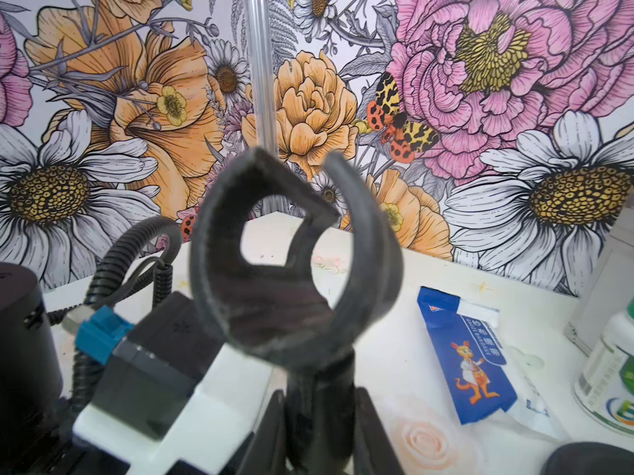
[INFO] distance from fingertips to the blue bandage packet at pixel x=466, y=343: 221 millimetres
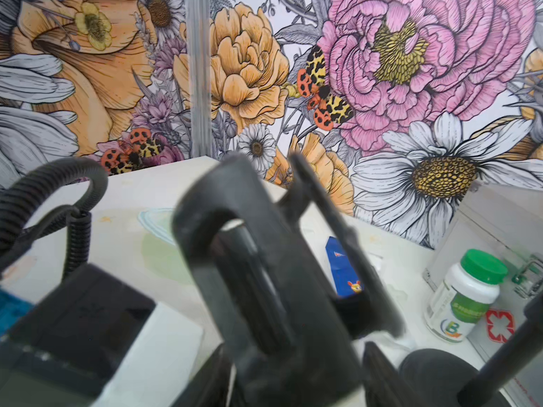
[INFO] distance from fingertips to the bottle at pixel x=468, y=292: 257 millimetres
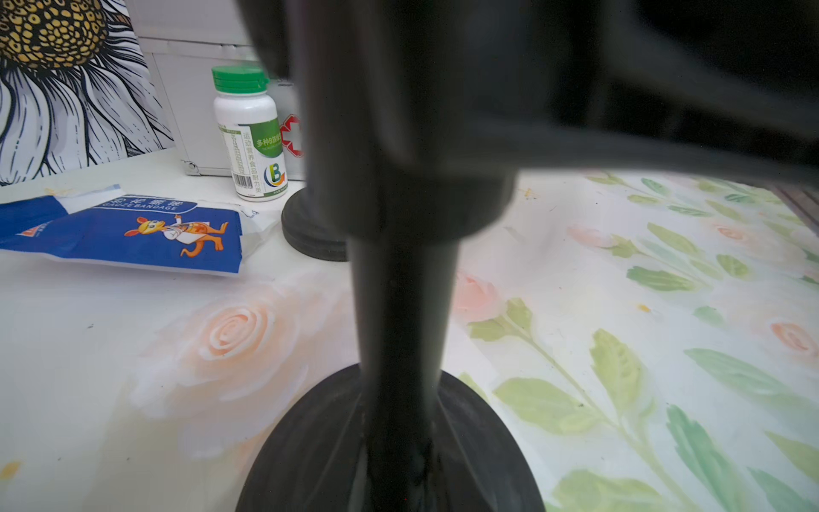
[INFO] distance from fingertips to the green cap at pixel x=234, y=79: 272 millimetres
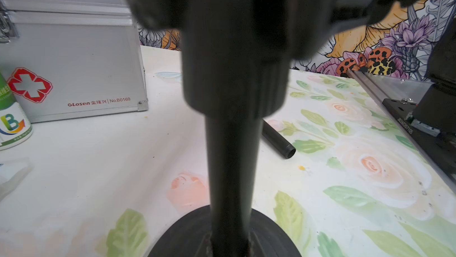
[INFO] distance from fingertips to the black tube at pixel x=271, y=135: 175 millimetres
